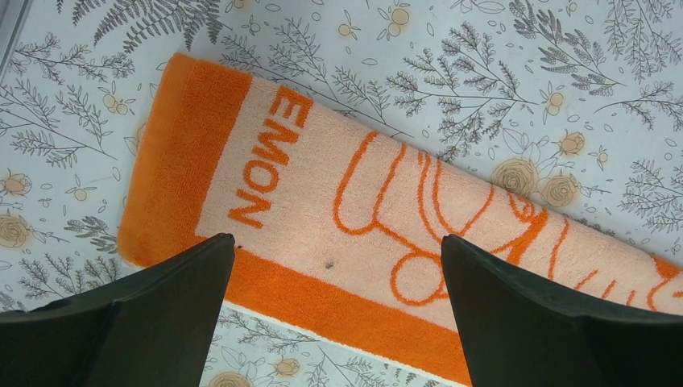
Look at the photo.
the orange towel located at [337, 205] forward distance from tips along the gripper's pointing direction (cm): 8.7
